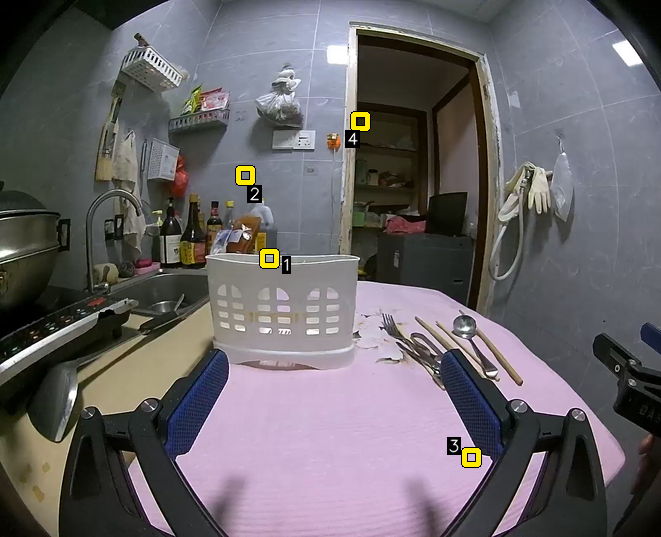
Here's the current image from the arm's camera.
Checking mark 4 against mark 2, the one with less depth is mark 2.
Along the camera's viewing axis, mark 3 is 140 mm out.
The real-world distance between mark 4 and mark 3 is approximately 2513 mm.
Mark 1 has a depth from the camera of 332 mm.
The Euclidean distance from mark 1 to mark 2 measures 756 mm.
